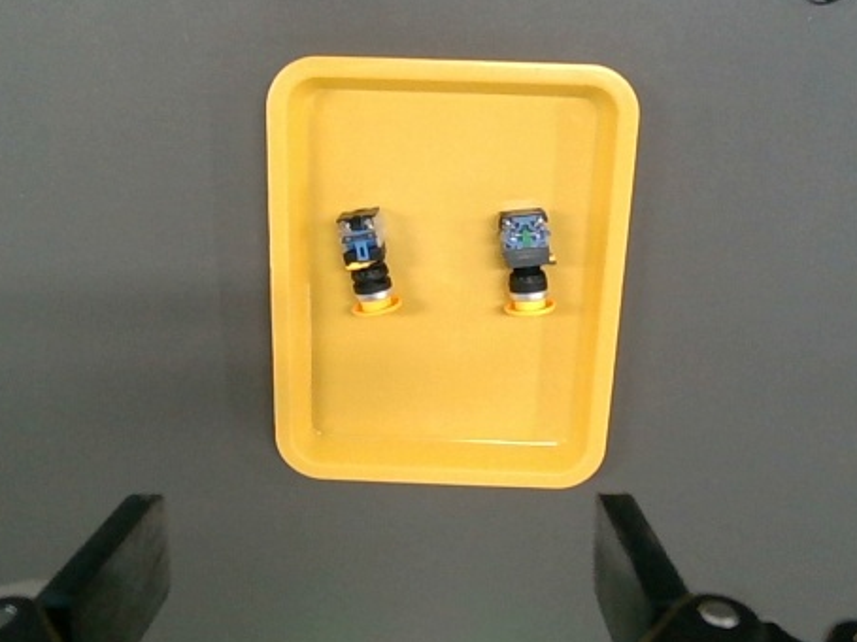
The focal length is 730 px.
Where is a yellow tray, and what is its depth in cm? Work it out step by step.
Pixel: (444, 391)
Edge pixels: (440, 481), (454, 60)
Span in pixels = sqrt((454 - 440)^2 + (481 - 60)^2) = 421 px
Physical span: about 33.0 cm
Distance = focal length * physical span / span in pixels = 730 * 33.0 / 421 = 57.2 cm
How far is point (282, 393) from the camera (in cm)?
58.2
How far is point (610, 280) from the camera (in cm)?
54.7
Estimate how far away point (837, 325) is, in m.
0.57
